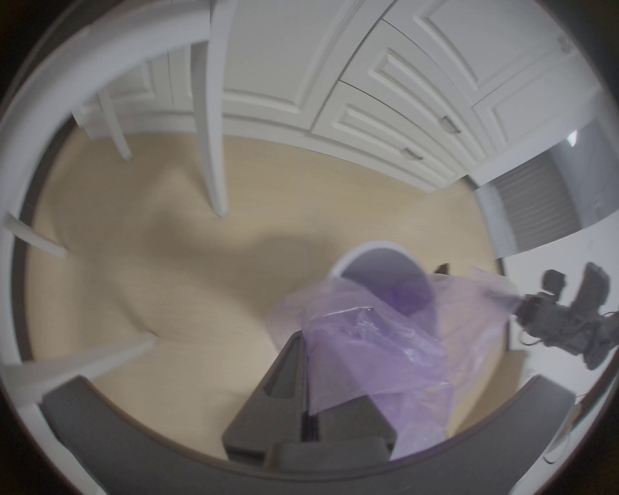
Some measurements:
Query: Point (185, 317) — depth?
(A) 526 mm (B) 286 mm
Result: (B)
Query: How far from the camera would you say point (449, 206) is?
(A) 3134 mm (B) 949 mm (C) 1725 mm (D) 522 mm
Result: (B)
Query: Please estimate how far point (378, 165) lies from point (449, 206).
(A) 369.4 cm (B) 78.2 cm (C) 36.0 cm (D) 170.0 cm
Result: (B)
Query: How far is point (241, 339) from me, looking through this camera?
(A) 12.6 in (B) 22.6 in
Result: (A)
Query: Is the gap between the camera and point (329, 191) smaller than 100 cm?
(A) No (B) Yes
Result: (B)
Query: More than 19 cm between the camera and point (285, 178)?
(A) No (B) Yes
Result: (B)
